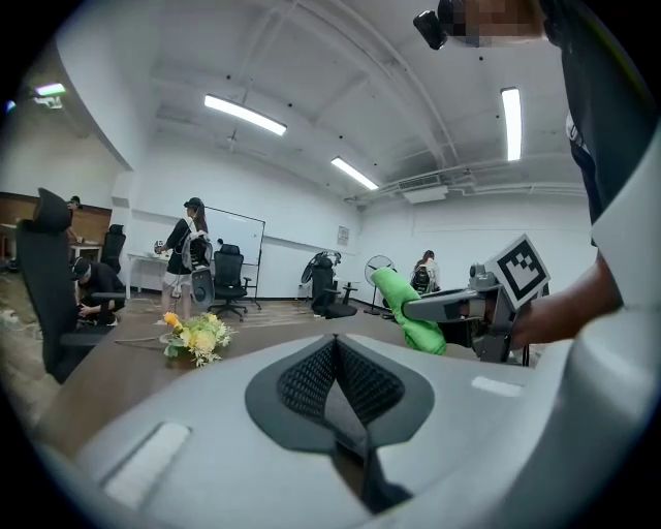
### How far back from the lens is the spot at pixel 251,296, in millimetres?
2886 millimetres

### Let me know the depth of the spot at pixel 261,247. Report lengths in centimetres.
309.7 centimetres

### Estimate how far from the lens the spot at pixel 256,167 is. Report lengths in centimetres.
282.2 centimetres

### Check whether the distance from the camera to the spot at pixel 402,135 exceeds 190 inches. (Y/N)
N

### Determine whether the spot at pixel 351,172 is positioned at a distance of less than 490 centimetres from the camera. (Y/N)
Y

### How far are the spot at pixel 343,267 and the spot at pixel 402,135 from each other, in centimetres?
342.0 centimetres

